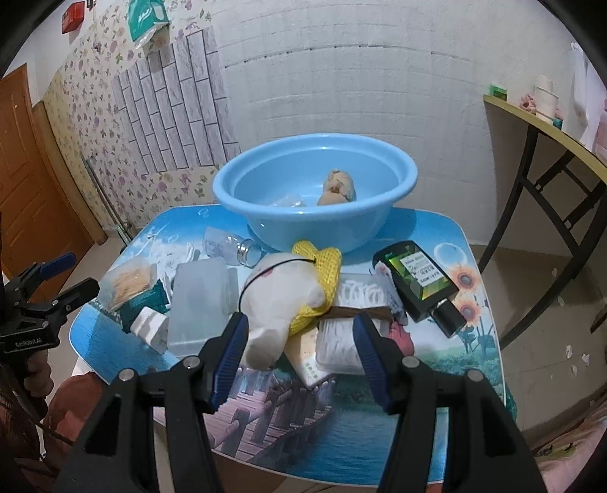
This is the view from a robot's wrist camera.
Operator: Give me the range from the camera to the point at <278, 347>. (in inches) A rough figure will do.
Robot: 6 in
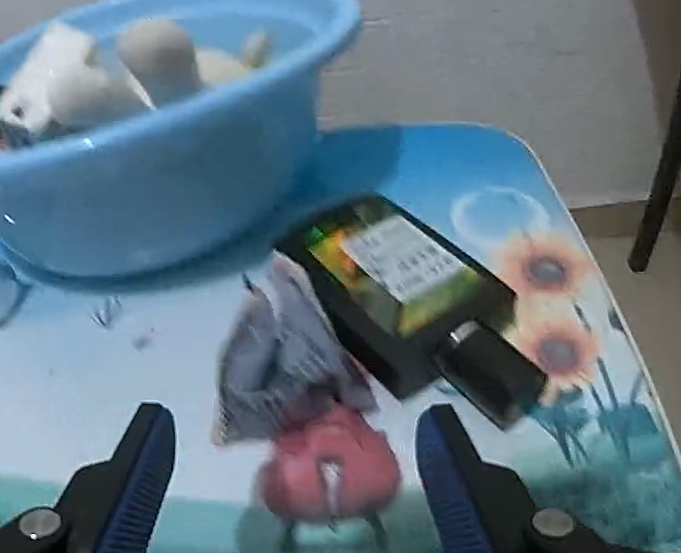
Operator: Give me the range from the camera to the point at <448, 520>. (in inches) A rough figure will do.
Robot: 4 in
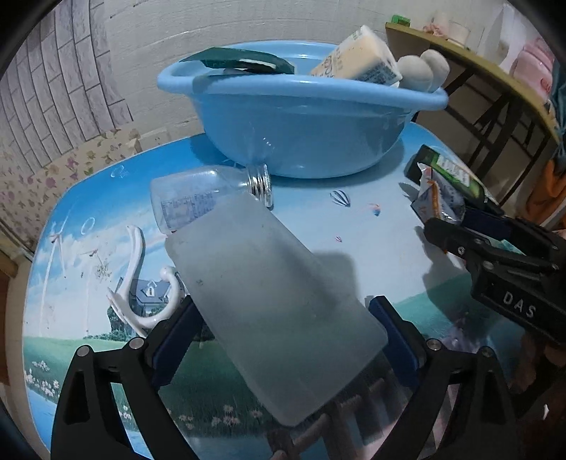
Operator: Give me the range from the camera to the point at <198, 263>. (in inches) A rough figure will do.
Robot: 4 in
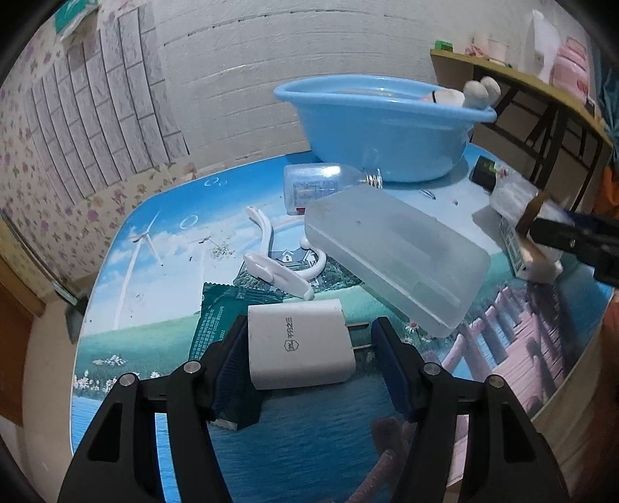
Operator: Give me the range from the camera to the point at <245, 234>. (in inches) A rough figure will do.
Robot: 8 in
